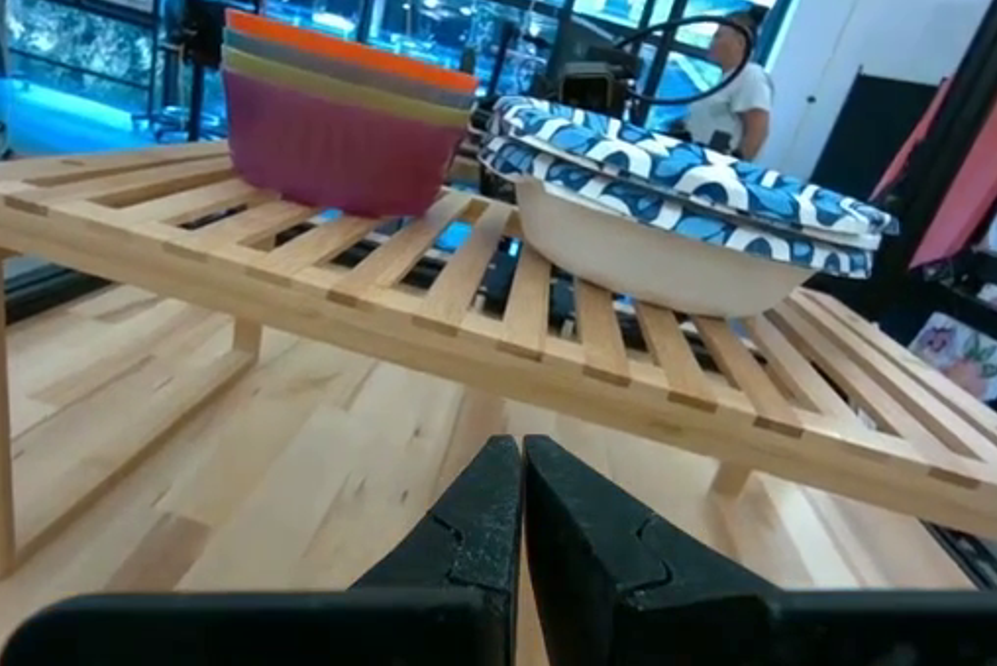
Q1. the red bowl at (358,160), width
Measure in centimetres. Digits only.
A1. 4.5

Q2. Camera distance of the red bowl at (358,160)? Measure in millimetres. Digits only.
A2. 275

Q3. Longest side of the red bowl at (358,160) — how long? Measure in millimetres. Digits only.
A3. 98

